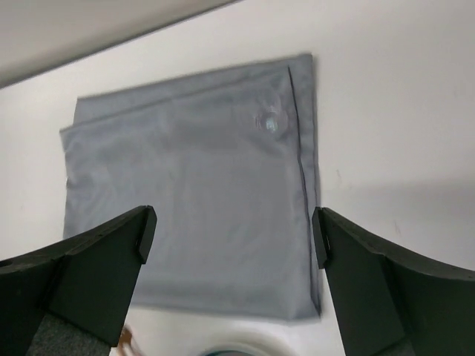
Sideways adjustment for the grey cloth near (217, 156)? Round it.

4 cm to the left.

In gripper-forward terms, how far away is the grey cloth near (217, 156) from the tips? Round it.

22 cm.

